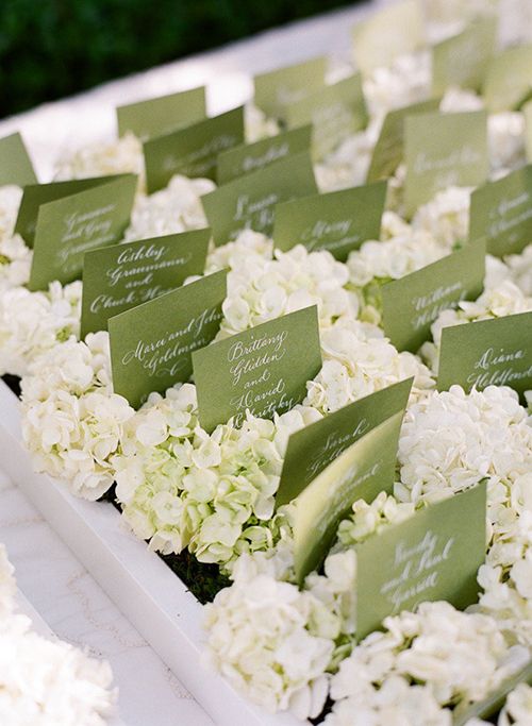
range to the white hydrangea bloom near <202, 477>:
0.755 m.
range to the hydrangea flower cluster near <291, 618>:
0.689 m.
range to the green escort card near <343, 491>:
0.727 m.
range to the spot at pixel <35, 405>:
0.810 m.
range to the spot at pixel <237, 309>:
0.855 m.
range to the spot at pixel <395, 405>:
0.775 m.
